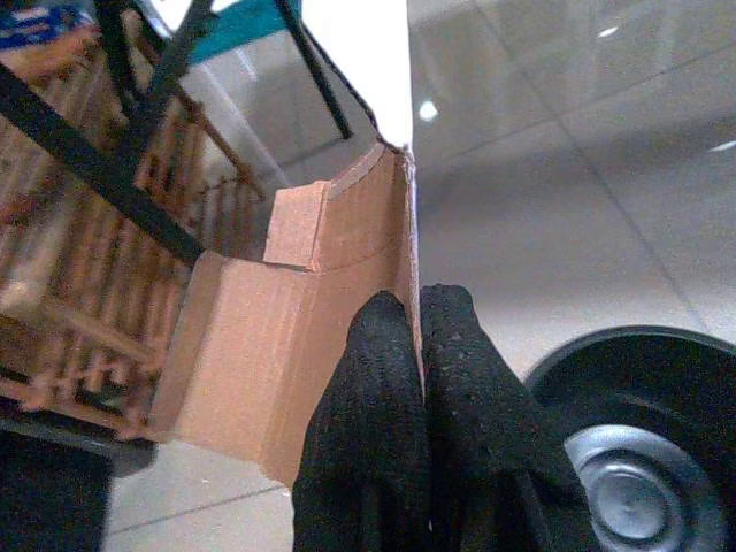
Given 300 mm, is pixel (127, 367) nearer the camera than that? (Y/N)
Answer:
N
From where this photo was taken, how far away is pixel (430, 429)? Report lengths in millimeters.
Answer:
64 mm
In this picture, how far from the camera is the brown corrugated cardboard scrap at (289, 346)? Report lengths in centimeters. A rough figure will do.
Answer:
20 cm
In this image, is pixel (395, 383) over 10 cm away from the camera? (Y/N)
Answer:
N
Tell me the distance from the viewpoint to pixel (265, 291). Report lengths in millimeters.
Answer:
213 mm
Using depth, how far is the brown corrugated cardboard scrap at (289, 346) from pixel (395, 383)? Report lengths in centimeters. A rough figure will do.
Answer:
14 cm
